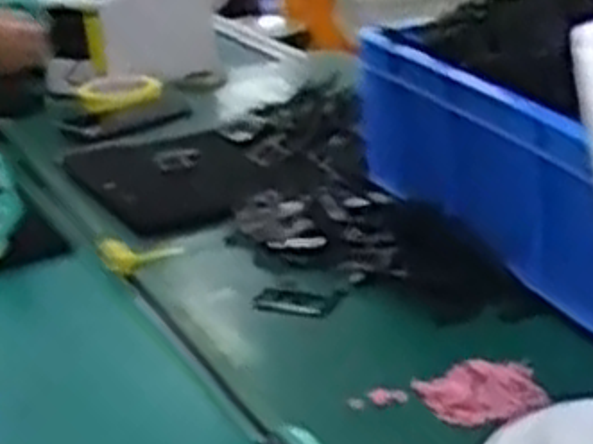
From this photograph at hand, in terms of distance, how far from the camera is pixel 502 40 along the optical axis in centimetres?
103.2

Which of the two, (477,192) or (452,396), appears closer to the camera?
(452,396)

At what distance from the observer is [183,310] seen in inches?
43.38

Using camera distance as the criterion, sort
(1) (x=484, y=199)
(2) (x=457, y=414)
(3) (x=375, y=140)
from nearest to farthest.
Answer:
(2) (x=457, y=414) < (1) (x=484, y=199) < (3) (x=375, y=140)

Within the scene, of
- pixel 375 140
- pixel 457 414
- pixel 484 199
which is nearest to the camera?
pixel 457 414

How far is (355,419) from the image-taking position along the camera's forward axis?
831mm

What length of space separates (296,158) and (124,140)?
26.6cm

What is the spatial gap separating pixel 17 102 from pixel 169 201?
47.5 centimetres

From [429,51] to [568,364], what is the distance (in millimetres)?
291

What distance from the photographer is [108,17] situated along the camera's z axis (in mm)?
1496

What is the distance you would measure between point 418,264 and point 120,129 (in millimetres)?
545

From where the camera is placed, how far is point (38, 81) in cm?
162.3

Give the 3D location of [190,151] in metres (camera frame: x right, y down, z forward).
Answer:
(-0.103, -0.069, 1.245)

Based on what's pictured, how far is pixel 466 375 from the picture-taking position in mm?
836

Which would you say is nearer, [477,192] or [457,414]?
[457,414]

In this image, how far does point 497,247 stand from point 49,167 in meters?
0.52

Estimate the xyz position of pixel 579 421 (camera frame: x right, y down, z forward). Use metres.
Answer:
(0.172, 0.122, 0.767)

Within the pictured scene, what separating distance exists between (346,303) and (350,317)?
0.48 inches

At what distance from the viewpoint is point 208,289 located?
109.7 centimetres

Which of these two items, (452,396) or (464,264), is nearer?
(452,396)

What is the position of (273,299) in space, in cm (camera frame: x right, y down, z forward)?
(-1.9, 6.2, 100.8)

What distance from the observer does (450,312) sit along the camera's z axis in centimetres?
102.4

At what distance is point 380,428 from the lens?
820 millimetres
